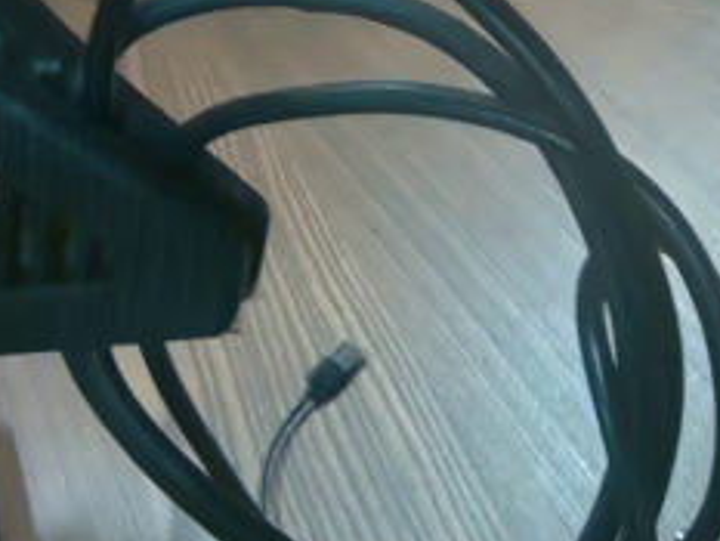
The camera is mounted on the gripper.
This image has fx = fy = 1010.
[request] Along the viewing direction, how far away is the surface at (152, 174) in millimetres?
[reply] 122 mm
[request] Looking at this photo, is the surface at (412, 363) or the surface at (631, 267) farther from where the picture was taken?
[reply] the surface at (412, 363)
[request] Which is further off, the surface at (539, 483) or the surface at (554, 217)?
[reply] the surface at (554, 217)
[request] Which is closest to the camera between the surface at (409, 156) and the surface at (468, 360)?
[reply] the surface at (468, 360)
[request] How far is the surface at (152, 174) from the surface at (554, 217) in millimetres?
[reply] 415 mm
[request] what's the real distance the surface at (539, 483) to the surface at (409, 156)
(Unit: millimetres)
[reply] 231 mm
